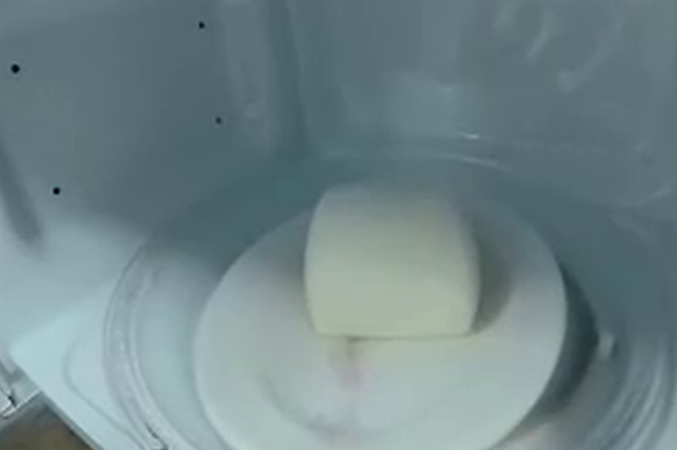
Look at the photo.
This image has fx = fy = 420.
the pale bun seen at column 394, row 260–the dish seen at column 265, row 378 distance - 6.1 centimetres
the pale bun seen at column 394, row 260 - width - 5.8 centimetres
